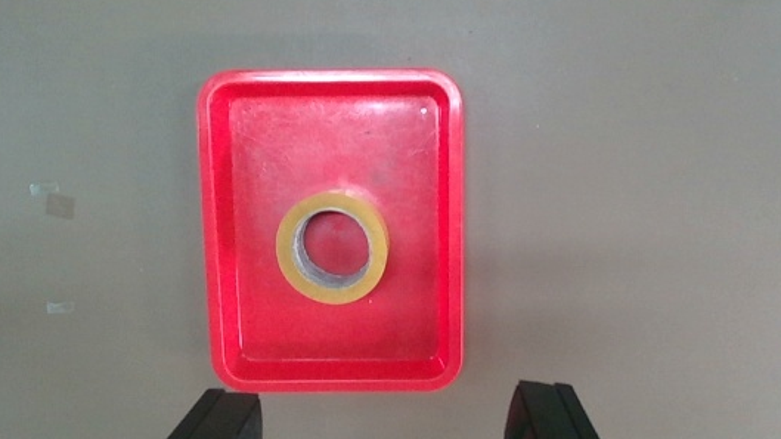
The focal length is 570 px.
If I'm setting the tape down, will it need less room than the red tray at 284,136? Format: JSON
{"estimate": "yes"}

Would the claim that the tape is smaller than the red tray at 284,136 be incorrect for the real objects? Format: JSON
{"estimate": "no"}

